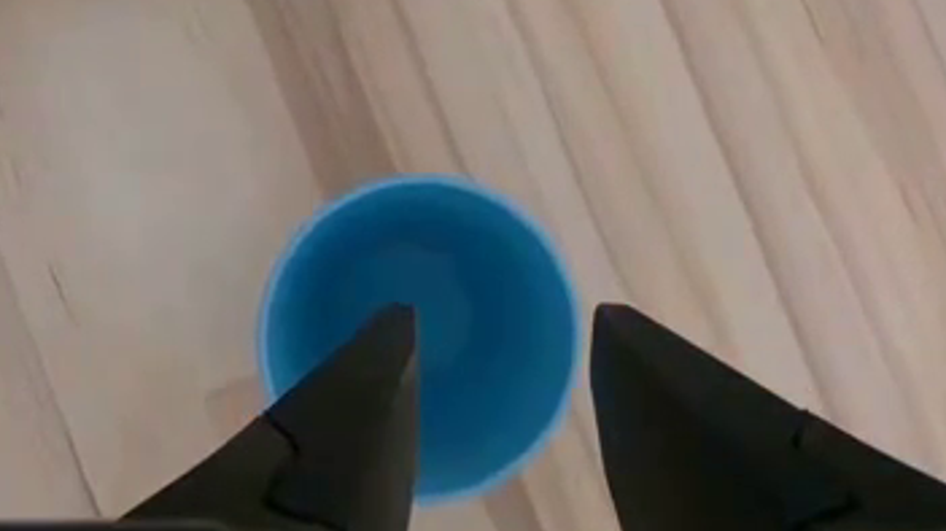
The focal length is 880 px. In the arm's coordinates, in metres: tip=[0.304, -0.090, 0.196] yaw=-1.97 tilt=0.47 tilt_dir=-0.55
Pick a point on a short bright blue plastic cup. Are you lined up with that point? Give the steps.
Short bright blue plastic cup: pixel (373, 262)
Where the gripper would land: (420, 300)
Error right in the picture ≈ -0.018 m
Error up in the picture ≈ 0.013 m
Picture right, in the arm's axes = (cos(yaw), sin(yaw)) = (cos(-1.97), sin(-1.97)) = (-0.389, -0.921)
Picture up, in the arm's axes = (-sin(yaw), cos(yaw)) = (0.921, -0.389)
Move = error right × picture right + error up × picture up = -0.018 × (-0.389, -0.921) + 0.013 × (0.921, -0.389) = (0.019, 0.012) m
New position = tip + move = (0.304, -0.090) + (0.019, 0.012) = (0.323, -0.078) m
Distance to move = √(0.019² + 0.012²) = 0.022 m
Lined up (within 0.02 m)? 0.022 ≥ 0.02, so no
